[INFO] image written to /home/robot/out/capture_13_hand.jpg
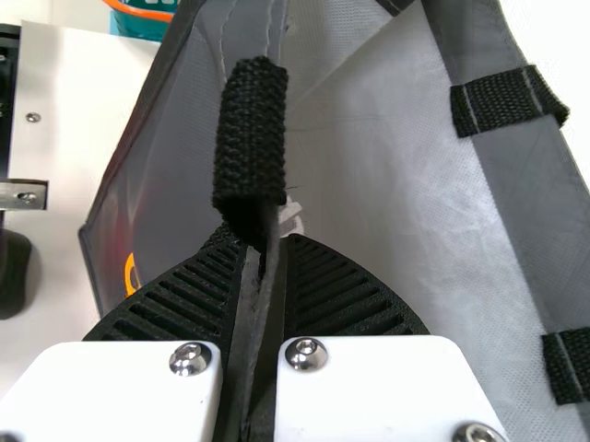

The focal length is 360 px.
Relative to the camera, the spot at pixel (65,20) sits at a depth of 62.8 cm.
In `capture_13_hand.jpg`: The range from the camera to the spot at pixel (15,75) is 44.6 cm.
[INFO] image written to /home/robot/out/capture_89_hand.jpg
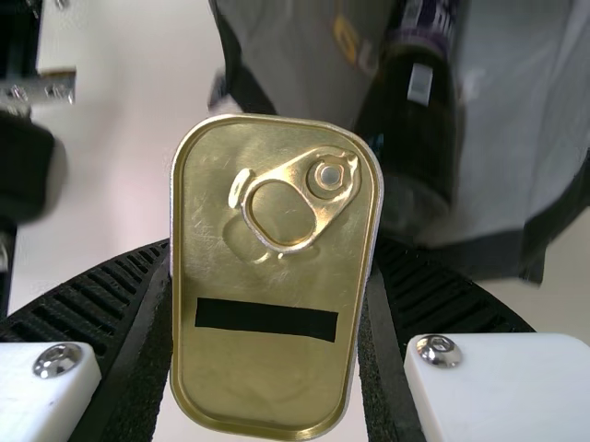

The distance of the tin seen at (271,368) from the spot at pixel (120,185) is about 25.8 cm.
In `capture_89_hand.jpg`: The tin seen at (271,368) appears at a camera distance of 10.0 cm.
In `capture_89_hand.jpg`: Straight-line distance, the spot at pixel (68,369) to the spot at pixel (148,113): 30.5 cm.
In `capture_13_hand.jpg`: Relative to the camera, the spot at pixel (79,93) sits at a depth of 46.7 cm.
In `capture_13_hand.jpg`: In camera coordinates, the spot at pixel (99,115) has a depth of 46.8 cm.
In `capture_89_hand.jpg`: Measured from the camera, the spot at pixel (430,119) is 23.6 cm away.
